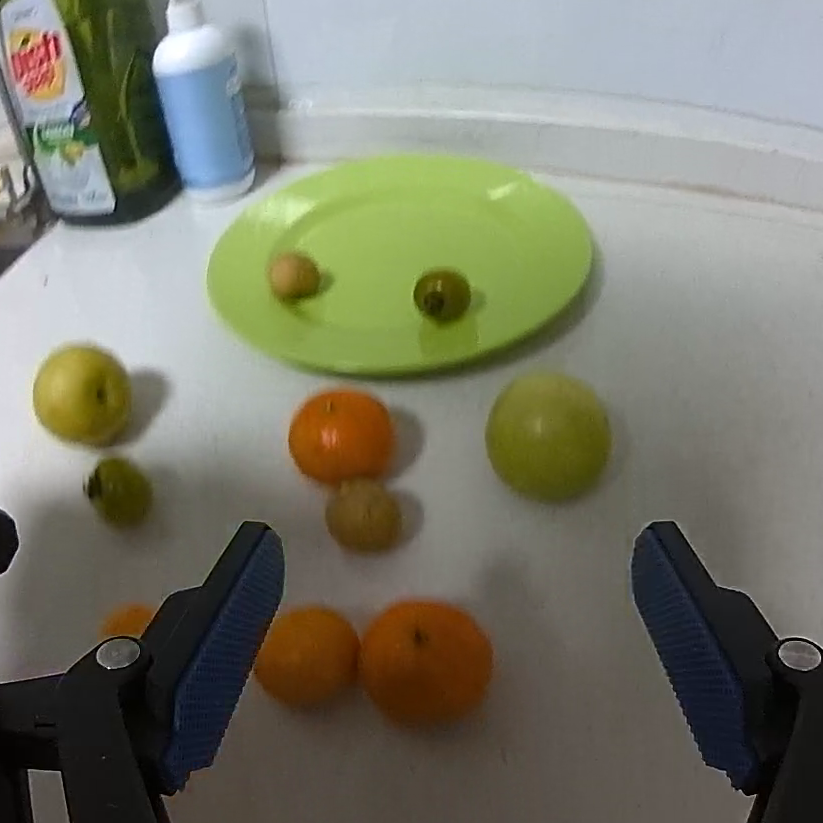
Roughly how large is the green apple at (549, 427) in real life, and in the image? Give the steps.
Real span ≈ 4.8 cm
Opposite edges: (549, 372), (549, 502)
Apparent span = 502 - 372 = 130 px
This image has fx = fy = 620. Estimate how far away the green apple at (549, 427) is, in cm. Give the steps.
Depth = focal length × real span / apparent span = 620 × 4.8 / 130 = 22.9 cm
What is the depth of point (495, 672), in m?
0.19
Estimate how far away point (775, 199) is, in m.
0.41
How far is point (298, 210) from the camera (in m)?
0.39
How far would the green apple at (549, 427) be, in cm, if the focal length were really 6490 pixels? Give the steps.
Depth = focal length × real span / apparent span = 6490 × 4.8 / 130 = 239.6 cm
